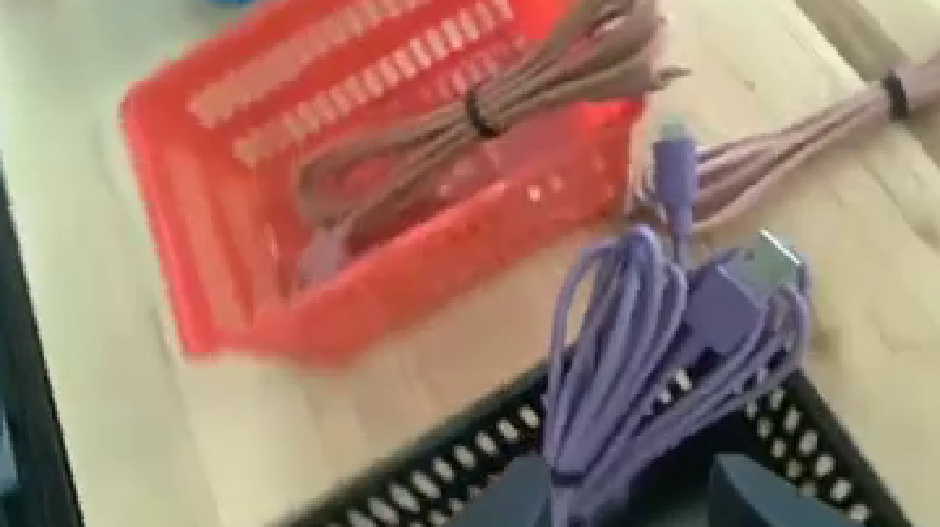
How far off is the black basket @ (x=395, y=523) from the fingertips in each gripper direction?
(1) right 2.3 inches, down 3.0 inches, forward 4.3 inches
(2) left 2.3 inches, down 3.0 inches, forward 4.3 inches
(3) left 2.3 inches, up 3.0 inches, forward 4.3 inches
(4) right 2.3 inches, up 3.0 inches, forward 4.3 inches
2
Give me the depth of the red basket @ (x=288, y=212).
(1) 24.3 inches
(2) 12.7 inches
2
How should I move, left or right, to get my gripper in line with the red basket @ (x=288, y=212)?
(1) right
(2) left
2
